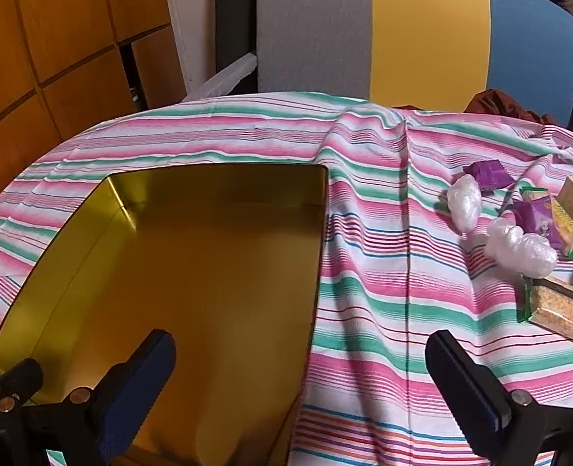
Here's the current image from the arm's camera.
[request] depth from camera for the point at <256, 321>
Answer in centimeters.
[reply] 22.7 centimeters
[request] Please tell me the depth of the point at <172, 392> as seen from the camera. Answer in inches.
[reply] 7.4 inches
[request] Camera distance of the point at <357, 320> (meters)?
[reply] 0.196 meters
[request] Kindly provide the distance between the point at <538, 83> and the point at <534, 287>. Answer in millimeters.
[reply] 914 millimeters
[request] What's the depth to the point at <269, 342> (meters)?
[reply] 0.213 meters
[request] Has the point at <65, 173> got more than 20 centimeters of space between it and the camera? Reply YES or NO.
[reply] YES
